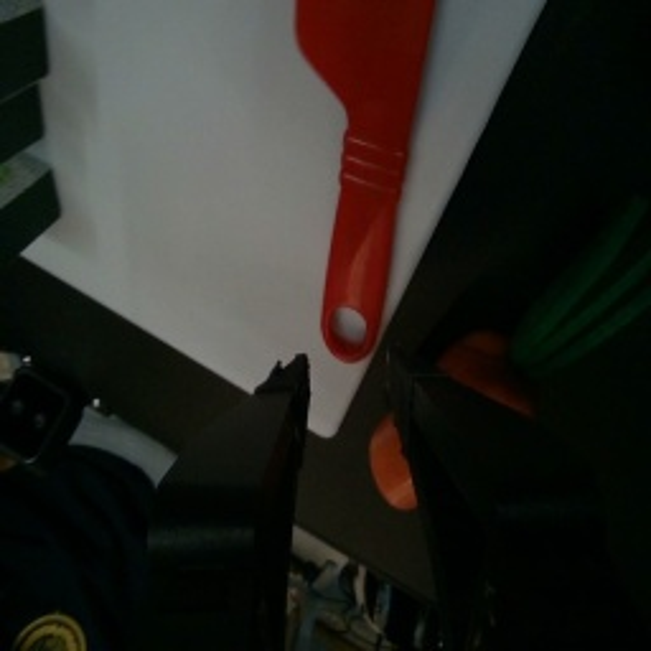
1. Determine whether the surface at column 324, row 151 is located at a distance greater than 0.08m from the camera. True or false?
True
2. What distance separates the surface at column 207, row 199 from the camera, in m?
0.171m
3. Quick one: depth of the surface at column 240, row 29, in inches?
5.2in
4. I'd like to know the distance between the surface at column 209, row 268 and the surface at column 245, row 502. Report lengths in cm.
13.4cm
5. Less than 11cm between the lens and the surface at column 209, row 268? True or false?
False
